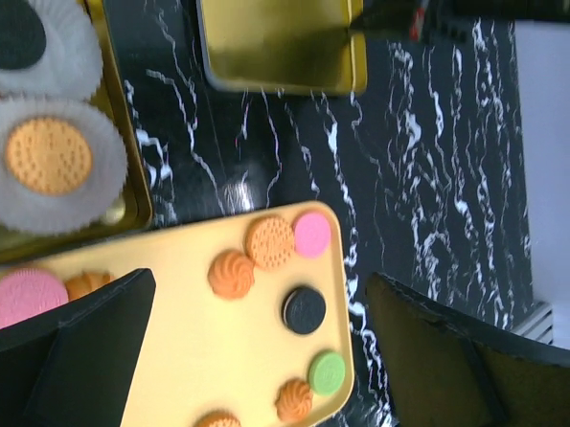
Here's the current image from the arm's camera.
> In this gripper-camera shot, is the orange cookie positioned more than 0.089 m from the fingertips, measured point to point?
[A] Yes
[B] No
[A] Yes
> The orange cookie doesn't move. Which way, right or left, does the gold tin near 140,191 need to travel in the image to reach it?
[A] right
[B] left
[B] left
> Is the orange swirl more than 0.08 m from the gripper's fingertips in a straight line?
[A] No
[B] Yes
[B] Yes
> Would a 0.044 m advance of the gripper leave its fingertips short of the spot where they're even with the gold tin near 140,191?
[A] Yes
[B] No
[A] Yes
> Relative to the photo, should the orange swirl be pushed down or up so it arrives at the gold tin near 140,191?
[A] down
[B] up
[B] up
